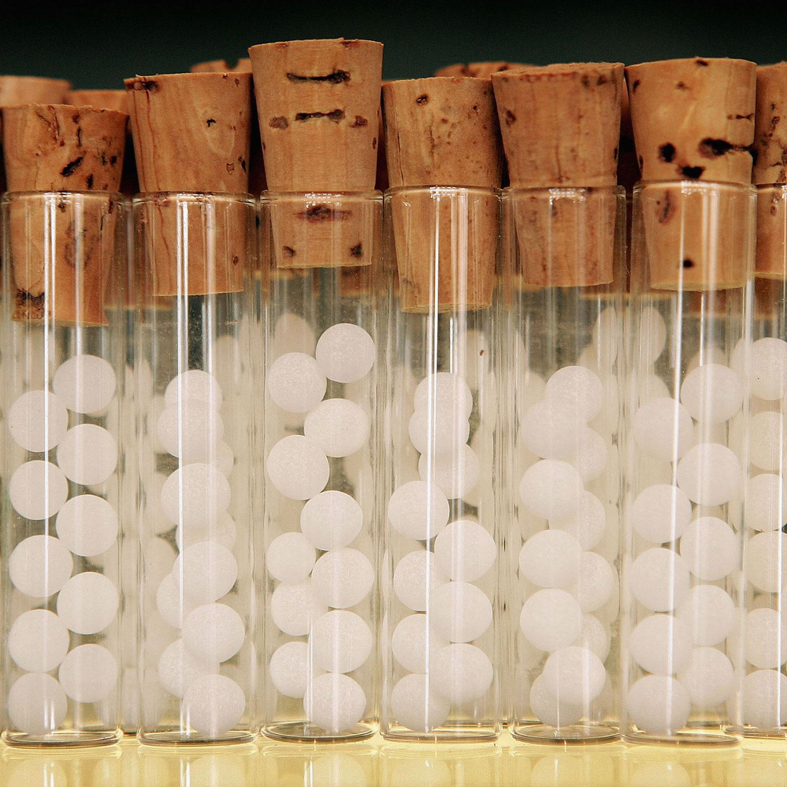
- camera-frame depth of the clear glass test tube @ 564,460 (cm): 11.5
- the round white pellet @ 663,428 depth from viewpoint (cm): 11.4
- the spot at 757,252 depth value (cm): 11.7
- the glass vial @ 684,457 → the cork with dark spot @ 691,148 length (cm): 2.1
